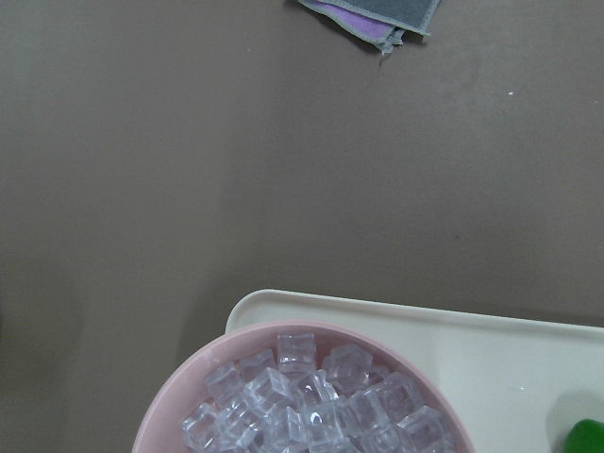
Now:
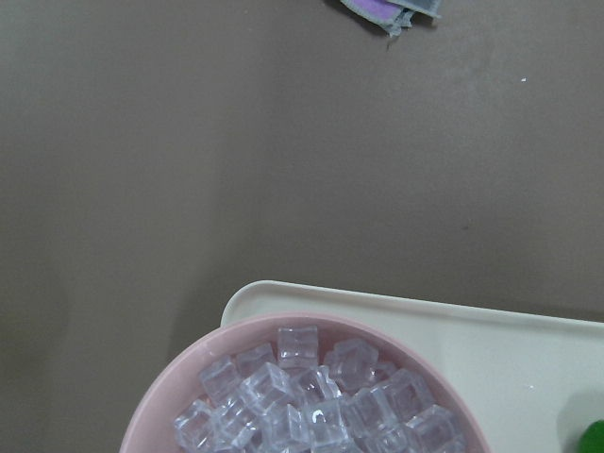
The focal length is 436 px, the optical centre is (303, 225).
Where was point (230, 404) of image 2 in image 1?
[234, 407]
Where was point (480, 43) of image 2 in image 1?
[469, 59]
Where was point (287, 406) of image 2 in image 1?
[286, 408]
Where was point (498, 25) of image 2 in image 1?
[486, 42]
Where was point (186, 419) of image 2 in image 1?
[193, 421]
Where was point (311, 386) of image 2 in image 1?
[310, 389]
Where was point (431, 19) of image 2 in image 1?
[421, 36]
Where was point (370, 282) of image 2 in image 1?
[366, 290]
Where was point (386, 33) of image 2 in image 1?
[378, 51]
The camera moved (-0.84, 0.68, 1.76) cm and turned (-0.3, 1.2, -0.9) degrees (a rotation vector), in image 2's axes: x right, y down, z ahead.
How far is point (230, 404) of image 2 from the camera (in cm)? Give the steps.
Same point in image 1: (234, 407)
Lens distortion: small
With the camera's turn undone = (234, 407) rotated by (0.3, -1.2, 0.9) degrees = (222, 404)
Parallax in x = 222 - 230 = -8 px, too small to triangulate
Depth: about 26.8 cm
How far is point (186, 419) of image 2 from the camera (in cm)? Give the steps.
Same point in image 1: (193, 421)
Lens distortion: small
With the camera's turn undone = (193, 421) rotated by (0.3, -1.2, 0.9) degrees = (180, 418)
Parallax in x = 180 - 186 = -6 px, too small to triangulate
Depth: about 27.4 cm
